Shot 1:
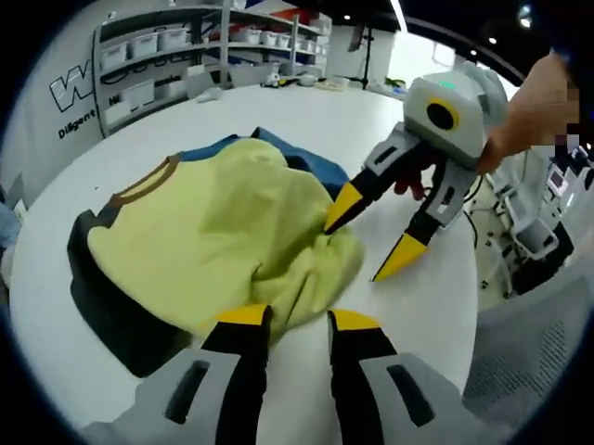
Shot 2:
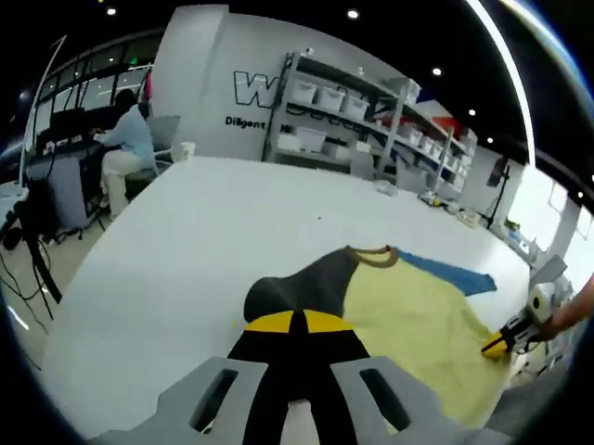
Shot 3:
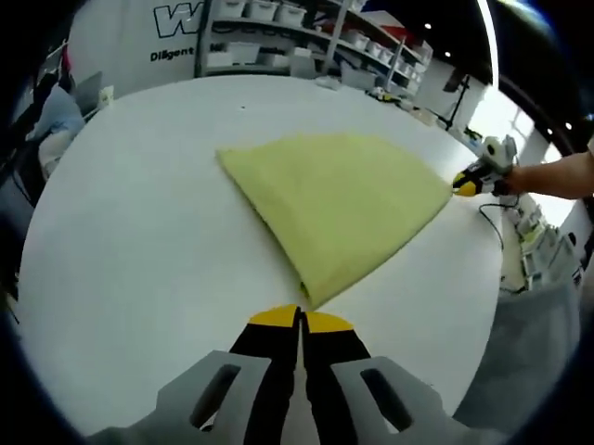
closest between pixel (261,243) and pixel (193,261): pixel (193,261)
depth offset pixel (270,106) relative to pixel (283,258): 0.26 metres
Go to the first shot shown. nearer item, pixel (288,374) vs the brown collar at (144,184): pixel (288,374)
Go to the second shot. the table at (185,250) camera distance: 0.28 metres
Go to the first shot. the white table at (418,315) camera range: 0.13 metres
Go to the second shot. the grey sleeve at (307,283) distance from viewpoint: 0.27 metres
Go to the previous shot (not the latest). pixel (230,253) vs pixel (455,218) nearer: pixel (230,253)
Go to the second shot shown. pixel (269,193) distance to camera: 0.58 metres
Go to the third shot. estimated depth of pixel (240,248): 0.16 metres
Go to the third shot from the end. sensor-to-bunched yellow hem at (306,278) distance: 0.15 metres
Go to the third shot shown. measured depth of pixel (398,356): 0.12 metres
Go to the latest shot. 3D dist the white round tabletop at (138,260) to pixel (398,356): 0.23 metres
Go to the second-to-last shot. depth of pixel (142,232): 0.28 metres
